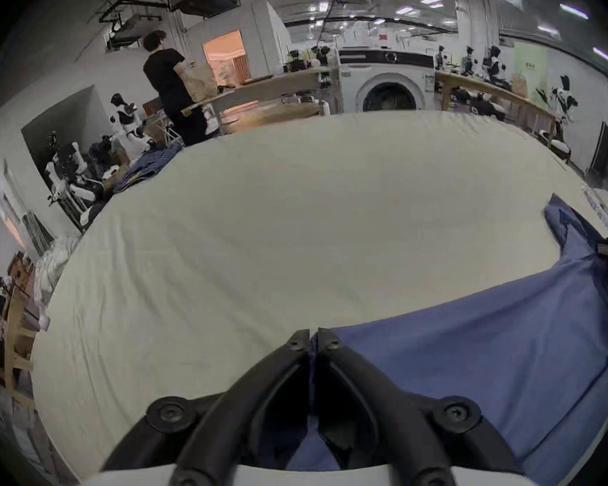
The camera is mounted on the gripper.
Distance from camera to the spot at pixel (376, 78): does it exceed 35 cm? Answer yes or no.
yes

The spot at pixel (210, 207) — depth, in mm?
approx. 334 mm

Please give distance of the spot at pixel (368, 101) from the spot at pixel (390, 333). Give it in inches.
approx. 49.1 in

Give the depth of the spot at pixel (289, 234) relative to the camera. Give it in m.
approx. 0.256 m

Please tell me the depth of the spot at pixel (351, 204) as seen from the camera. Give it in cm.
approx. 27.4 cm

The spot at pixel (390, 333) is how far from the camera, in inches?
approx. 5.2 in

